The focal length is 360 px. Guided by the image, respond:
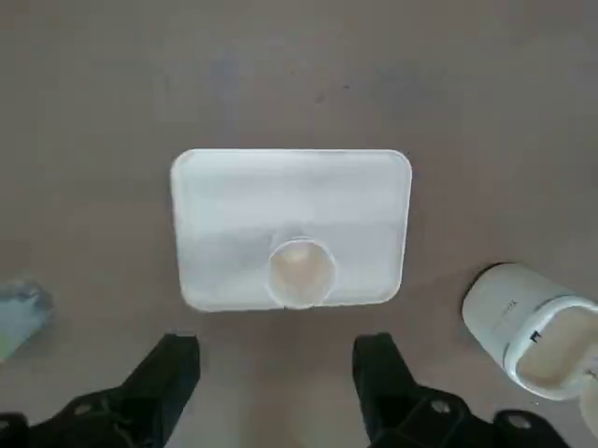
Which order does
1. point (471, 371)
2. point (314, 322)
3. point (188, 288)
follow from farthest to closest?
point (471, 371)
point (314, 322)
point (188, 288)

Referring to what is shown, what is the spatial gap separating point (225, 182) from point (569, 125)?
464 mm

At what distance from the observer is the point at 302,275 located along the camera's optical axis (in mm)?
505

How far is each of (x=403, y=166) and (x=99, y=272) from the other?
42.4 cm

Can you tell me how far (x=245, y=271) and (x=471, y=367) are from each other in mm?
402

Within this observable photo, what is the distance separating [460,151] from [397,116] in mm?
100

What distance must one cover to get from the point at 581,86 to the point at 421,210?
259 millimetres

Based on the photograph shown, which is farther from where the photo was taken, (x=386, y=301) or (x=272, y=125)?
(x=386, y=301)

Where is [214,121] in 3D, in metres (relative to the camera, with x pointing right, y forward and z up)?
(-0.106, 0.436, 0.128)

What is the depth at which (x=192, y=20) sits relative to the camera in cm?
40.2

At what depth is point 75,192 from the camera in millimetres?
443

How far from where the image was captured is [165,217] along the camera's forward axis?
18.24 inches

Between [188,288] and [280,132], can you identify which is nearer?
[280,132]

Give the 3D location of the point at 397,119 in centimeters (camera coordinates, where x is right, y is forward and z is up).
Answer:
(12.1, 45.7, 13.7)

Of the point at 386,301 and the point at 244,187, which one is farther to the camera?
the point at 386,301

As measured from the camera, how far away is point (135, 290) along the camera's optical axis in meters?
0.488

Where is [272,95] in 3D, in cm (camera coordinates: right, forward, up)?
(-3.5, 43.4, 15.9)

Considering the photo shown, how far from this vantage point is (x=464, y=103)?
1.507ft

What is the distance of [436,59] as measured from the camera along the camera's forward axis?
440 millimetres

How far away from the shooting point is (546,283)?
45.4cm

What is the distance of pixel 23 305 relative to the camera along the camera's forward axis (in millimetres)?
456

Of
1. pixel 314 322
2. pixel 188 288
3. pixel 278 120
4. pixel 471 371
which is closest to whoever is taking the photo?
pixel 278 120

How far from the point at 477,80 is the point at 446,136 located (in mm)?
77
